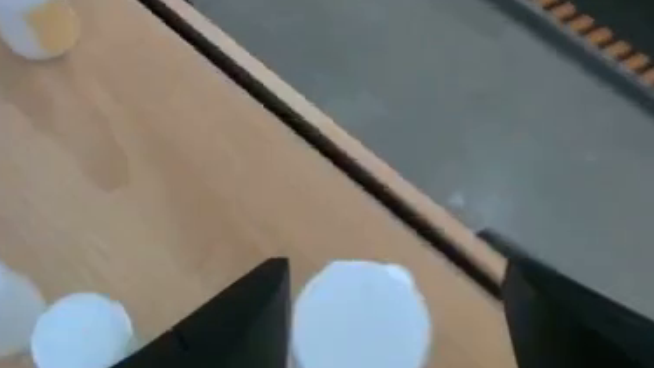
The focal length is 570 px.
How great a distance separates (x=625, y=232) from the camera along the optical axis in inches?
53.41

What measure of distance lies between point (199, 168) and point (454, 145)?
4.026 ft

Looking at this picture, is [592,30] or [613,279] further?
[592,30]

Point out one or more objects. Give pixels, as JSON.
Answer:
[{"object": "white-capped bottle", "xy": [360, 330]}]

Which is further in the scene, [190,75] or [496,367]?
[190,75]

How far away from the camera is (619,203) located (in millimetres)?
1388

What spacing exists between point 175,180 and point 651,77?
166.0 cm

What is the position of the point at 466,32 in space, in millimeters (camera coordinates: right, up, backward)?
(393, 426, -1588)

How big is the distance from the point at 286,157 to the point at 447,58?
136.1 cm

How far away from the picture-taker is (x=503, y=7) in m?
1.64

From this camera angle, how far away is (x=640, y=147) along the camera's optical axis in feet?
4.80

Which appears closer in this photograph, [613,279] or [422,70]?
[613,279]

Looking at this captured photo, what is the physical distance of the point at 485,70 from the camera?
1.53 metres

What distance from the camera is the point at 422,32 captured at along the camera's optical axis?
1577 mm

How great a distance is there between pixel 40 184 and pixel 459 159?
4.080 feet

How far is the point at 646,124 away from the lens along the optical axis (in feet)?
4.90

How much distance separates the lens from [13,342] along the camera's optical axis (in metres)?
0.20

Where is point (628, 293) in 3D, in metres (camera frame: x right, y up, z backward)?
(0.709, -0.258, -1.290)
